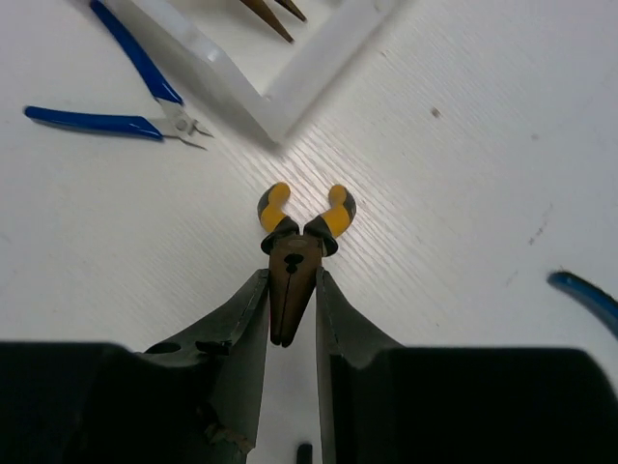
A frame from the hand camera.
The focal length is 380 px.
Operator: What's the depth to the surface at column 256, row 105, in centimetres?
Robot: 21.5 centimetres
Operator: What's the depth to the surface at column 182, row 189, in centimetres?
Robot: 26.0 centimetres
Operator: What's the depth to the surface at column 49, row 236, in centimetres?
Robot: 25.7 centimetres
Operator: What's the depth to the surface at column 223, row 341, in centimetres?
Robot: 7.9 centimetres
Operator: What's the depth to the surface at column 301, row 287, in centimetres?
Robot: 14.5 centimetres
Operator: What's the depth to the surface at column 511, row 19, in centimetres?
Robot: 26.8 centimetres
